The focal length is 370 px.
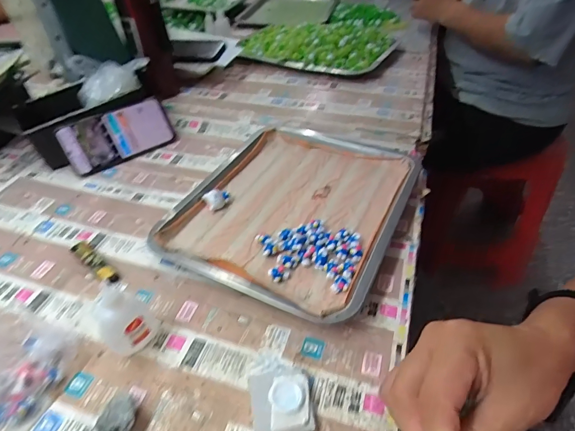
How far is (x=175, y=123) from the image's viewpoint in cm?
64.4

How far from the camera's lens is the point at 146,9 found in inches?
23.06

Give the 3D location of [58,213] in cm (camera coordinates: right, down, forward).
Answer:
(-31.1, -0.2, 51.0)

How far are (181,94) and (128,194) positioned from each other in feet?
0.819

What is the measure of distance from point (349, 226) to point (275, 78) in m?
0.377

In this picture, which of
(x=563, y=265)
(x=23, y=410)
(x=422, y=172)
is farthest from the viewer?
(x=563, y=265)

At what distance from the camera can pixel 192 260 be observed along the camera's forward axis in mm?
410

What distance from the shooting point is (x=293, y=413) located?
0.299 metres

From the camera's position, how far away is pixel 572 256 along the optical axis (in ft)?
4.034

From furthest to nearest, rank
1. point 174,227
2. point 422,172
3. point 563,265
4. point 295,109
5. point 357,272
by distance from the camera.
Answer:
1. point 563,265
2. point 295,109
3. point 422,172
4. point 174,227
5. point 357,272

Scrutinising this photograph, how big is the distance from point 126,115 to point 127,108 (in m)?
0.010

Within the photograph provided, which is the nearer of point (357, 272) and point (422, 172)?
point (357, 272)

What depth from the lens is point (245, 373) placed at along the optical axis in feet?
1.110

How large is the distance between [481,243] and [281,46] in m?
0.899

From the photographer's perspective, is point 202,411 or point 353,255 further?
point 353,255

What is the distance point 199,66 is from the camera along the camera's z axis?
2.263 feet

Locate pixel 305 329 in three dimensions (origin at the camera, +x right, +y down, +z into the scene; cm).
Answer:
(1.8, 11.3, 36.9)

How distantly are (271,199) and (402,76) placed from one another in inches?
14.29

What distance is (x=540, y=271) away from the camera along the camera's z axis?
1.225m

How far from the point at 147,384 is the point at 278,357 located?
0.119m

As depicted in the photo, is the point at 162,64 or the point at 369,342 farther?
the point at 162,64

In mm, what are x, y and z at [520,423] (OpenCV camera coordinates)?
(131, 117, 211)

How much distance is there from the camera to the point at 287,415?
0.977 feet
